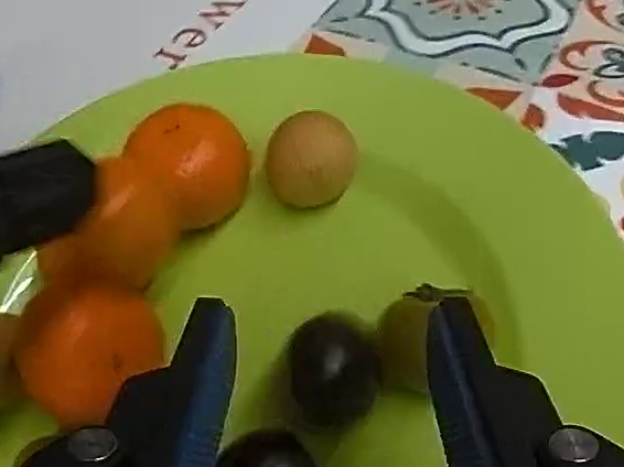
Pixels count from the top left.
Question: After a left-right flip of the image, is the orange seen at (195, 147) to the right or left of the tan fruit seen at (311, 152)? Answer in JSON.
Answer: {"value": "right"}

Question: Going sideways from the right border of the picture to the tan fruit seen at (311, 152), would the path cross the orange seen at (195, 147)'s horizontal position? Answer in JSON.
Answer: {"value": "no"}

